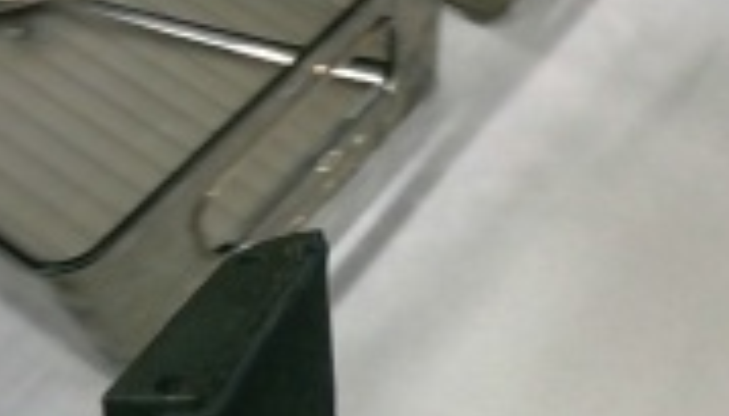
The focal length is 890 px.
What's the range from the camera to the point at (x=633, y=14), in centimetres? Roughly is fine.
~34 centimetres
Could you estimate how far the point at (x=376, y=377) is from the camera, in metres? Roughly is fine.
~0.26 metres
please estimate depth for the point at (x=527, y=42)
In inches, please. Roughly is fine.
~13 inches
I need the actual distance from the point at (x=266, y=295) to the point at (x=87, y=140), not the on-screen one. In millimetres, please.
~243 millimetres
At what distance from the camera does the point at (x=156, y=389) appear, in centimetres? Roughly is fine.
~7 centimetres
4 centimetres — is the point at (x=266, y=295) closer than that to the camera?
no
